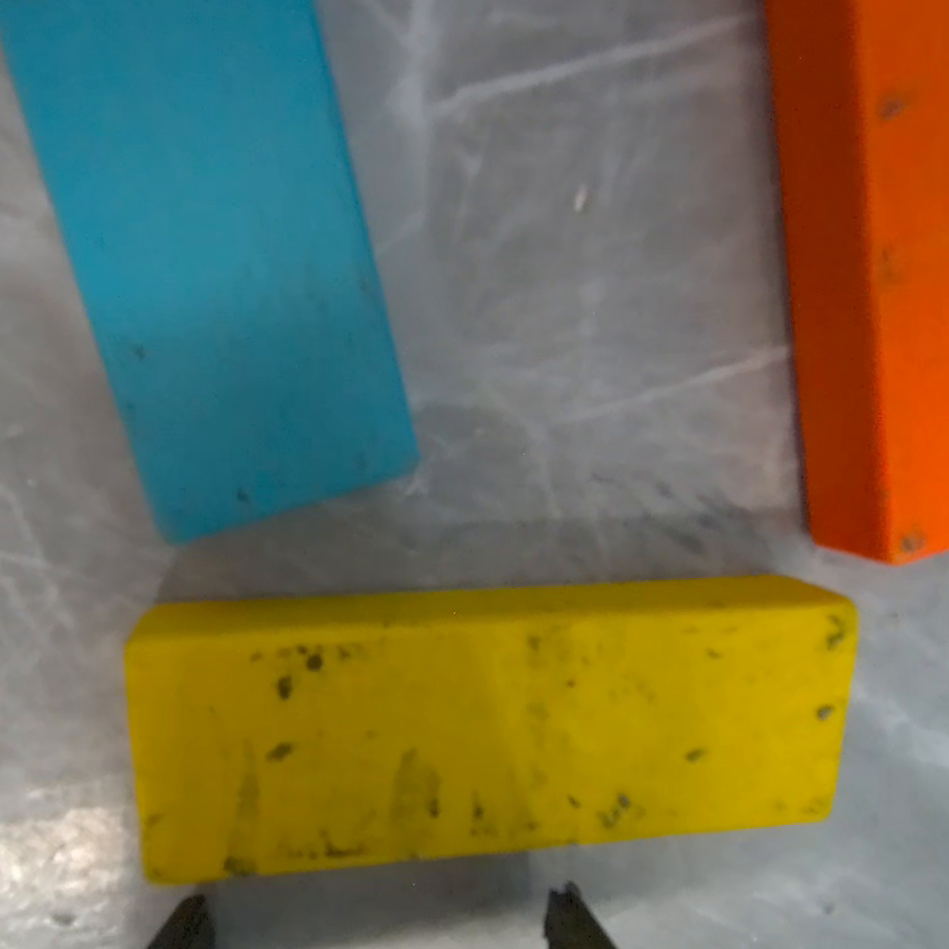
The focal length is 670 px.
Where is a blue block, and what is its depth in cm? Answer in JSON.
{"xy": [172, 79], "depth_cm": 6.3}
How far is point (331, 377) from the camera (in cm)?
7.0
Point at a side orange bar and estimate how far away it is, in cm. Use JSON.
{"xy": [928, 74], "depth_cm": 7.4}
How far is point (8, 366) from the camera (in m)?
0.080
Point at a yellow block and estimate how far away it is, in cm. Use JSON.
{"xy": [441, 724], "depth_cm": 7.9}
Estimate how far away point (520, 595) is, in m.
0.087
